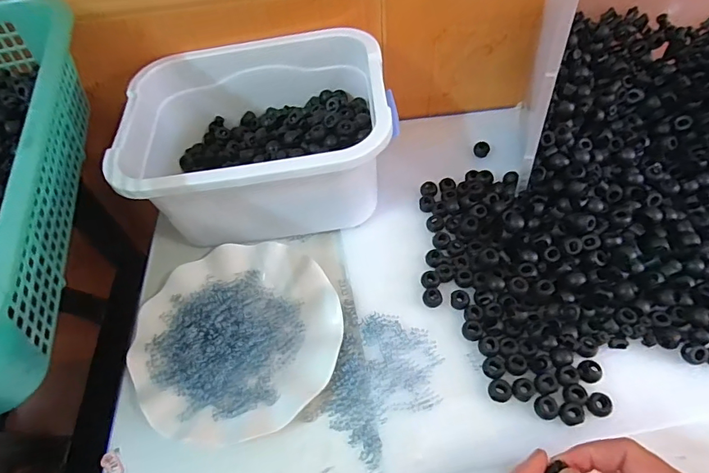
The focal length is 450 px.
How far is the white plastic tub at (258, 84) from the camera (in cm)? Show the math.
Opposite edges: (102, 168), (398, 120)
Actual size: about 30.5 cm
Size in pixels = sqrt((398 - 102)^2 + (168 - 120)^2) = 300 px
Depth = focal length * actual size / size in pixels = 450 * 30.5 / 300 = 45.8 cm
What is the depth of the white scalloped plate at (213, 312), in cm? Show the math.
Opposite edges: (131, 342), (342, 342)
Actual size: about 18.9 cm
Size in pixels = 342 - 131 = 211 px
Depth = focal length * actual size / size in pixels = 450 * 18.9 / 211 = 40.3 cm
